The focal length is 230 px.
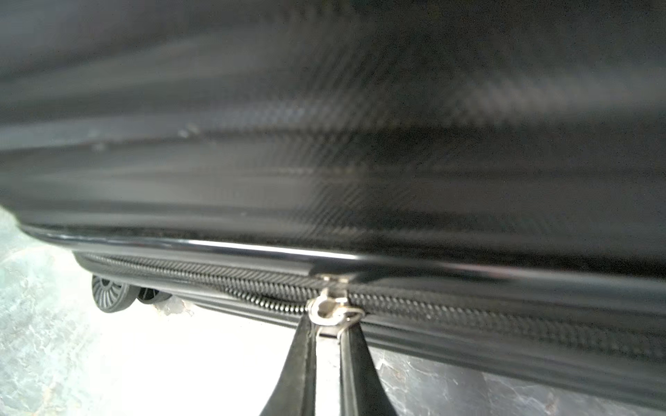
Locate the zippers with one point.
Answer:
(468, 309)

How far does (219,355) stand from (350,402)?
15.9 cm

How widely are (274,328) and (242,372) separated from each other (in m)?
0.034

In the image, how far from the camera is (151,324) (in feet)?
0.694

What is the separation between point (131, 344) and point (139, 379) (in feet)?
0.112

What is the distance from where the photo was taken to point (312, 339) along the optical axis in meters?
0.084

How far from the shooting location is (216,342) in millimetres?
188

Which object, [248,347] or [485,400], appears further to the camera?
[248,347]

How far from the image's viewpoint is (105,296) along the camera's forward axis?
20.7 cm

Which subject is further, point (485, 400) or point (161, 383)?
point (161, 383)

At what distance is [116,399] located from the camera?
0.180 meters

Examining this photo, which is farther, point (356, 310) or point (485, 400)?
point (485, 400)

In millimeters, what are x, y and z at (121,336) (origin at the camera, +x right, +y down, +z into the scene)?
(-187, 113, 211)

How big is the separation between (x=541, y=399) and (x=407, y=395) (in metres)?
0.070

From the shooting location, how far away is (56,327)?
233 mm

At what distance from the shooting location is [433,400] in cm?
13.7

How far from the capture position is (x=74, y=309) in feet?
0.795

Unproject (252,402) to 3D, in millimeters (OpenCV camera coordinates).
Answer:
(-51, 126, 158)
